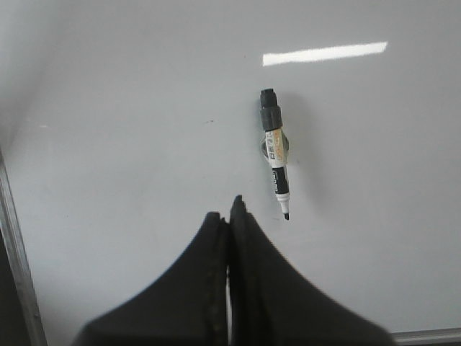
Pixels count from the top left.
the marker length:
5.3 inches
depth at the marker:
13.6 inches
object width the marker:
0.7 inches
